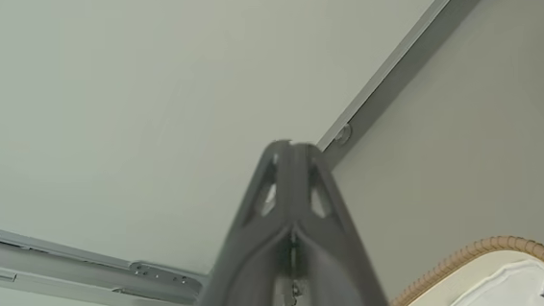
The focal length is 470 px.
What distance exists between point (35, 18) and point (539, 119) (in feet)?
2.070

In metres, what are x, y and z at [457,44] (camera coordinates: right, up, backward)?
(0.282, 0.165, -0.702)

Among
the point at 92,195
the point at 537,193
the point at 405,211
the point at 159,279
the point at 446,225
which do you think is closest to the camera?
the point at 537,193

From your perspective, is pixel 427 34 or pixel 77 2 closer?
pixel 77 2

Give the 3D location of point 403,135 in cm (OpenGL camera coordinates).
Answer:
(20.8, 2.8, -74.5)

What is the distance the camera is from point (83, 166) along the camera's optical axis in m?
0.752

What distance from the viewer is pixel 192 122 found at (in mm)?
729

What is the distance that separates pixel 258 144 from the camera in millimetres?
780

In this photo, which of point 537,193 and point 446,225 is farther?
point 446,225

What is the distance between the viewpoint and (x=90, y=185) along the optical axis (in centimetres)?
77.9

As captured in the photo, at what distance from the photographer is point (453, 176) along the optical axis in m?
0.635

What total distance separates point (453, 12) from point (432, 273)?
46.2 centimetres

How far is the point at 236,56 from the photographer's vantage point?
667mm

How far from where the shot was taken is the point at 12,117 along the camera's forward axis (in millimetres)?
673

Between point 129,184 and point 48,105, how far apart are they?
0.621ft

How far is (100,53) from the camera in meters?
0.632

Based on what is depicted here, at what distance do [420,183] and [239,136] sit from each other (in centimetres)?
28.6

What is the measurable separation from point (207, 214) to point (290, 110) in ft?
0.851

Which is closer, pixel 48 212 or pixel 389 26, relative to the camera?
pixel 389 26

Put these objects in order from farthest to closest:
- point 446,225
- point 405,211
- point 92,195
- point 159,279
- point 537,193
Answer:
point 159,279
point 92,195
point 405,211
point 446,225
point 537,193

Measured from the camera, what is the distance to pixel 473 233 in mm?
581

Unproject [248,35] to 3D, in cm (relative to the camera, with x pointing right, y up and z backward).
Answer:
(-3.2, 16.5, -64.9)

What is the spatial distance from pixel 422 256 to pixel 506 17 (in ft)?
1.142
